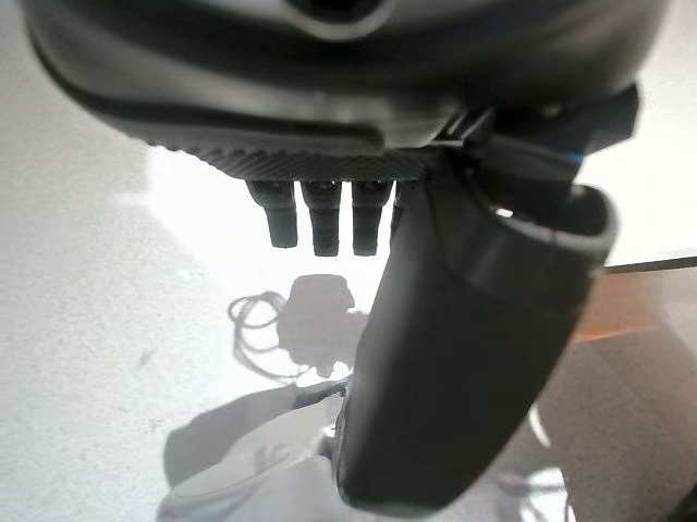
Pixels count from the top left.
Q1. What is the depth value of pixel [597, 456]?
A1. Close to 48.8 centimeters.

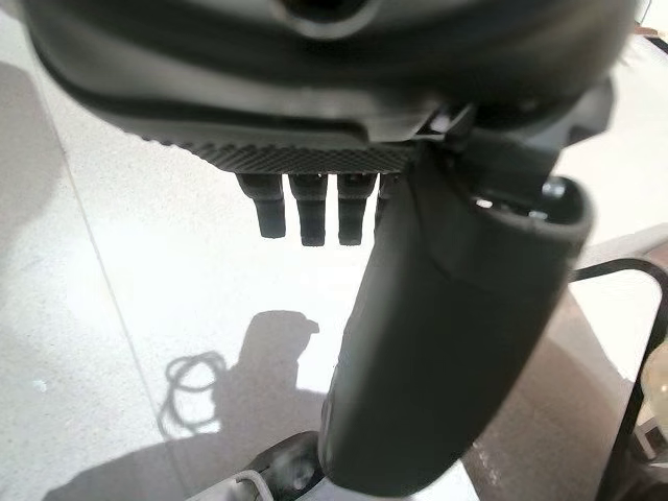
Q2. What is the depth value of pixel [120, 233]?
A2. Close to 56.6 centimeters.

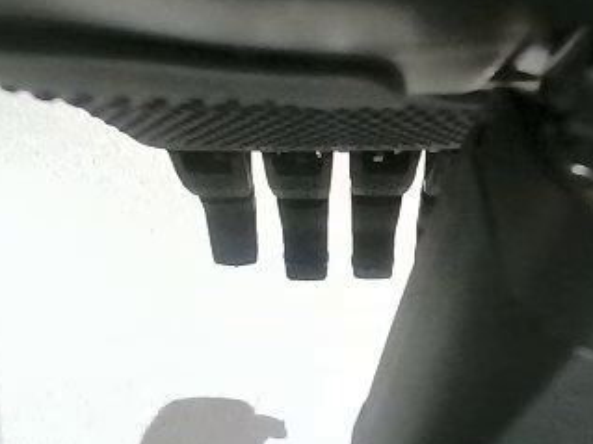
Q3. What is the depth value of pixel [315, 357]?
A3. Close to 59.7 centimeters.

